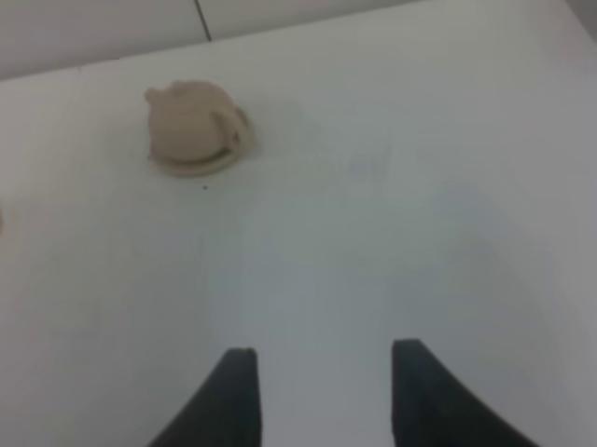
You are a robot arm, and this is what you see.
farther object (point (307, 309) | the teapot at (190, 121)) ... The teapot at (190, 121)
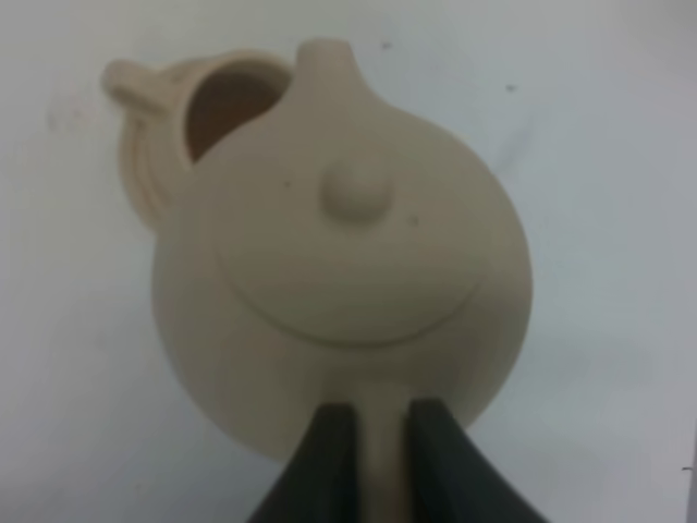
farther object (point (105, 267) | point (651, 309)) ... Point (651, 309)
